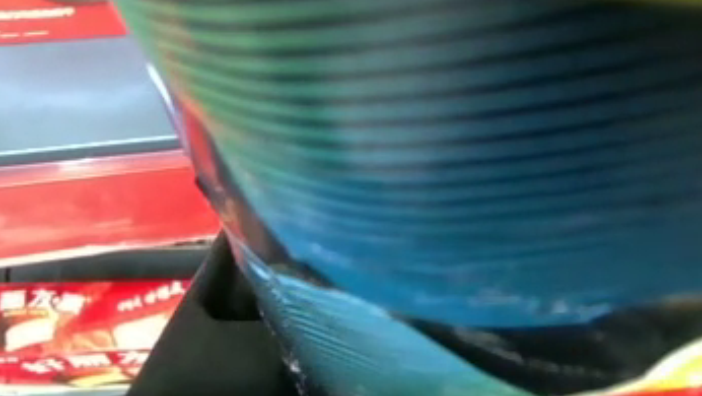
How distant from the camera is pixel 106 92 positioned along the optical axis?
292 mm

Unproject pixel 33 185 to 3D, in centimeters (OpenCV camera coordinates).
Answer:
(-12.3, -0.6, 27.3)

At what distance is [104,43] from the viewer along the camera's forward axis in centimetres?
30.4

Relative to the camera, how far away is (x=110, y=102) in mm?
290

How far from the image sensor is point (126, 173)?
280 millimetres

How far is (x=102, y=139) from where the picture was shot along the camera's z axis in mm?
281

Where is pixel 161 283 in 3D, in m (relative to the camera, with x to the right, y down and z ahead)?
(-0.151, 0.067, 0.563)

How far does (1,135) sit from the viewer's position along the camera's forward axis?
0.277 meters

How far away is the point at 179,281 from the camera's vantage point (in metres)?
0.569

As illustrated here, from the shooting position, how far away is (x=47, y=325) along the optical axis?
0.541 meters

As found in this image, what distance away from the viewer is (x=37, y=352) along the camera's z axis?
535 mm

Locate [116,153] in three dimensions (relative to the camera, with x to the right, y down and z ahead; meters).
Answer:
(-0.094, -0.019, 0.280)
